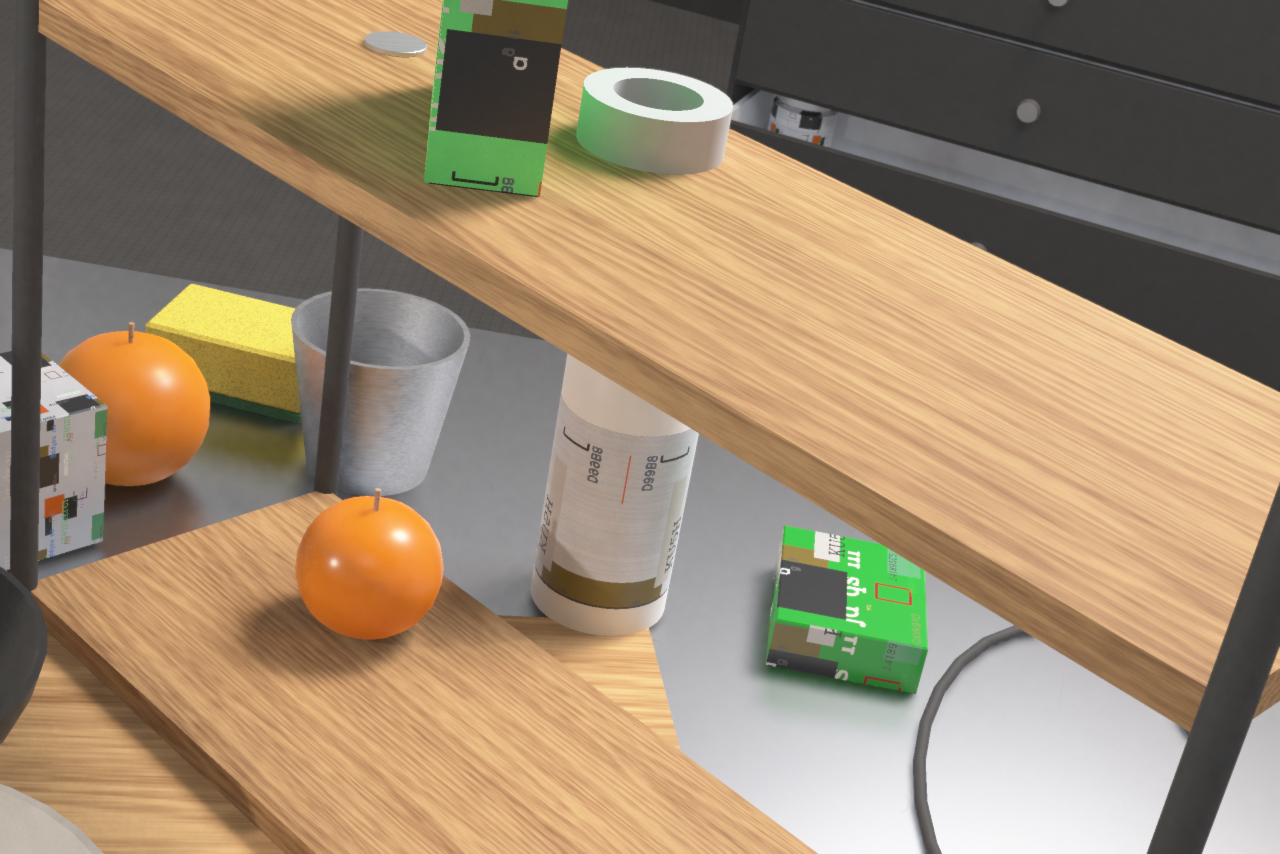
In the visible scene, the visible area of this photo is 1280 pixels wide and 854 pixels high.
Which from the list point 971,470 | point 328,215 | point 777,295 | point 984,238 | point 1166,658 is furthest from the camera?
point 328,215

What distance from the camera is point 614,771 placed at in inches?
31.88

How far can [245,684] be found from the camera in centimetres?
82.2

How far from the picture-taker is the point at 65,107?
3.197 metres

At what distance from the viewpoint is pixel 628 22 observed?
13.421 ft

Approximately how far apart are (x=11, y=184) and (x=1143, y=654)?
2.688 meters

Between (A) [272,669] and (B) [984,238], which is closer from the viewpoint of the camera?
(A) [272,669]

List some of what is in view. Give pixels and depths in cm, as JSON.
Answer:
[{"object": "sponge", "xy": [236, 348], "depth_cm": 103.5}, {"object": "box", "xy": [847, 611], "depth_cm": 92.3}]

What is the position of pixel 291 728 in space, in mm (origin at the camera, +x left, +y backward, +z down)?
(141, -801, 122)

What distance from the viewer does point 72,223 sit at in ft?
9.243

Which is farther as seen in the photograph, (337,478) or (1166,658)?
(337,478)

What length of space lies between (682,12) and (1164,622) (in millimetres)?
3861

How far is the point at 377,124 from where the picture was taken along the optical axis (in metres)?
0.673

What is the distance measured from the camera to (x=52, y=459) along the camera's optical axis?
34.54 inches

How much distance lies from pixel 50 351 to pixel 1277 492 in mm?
802

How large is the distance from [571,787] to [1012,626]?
27.9 centimetres

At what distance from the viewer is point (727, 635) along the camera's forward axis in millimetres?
937

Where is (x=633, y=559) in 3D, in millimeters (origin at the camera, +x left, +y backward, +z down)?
(3, -899, 60)
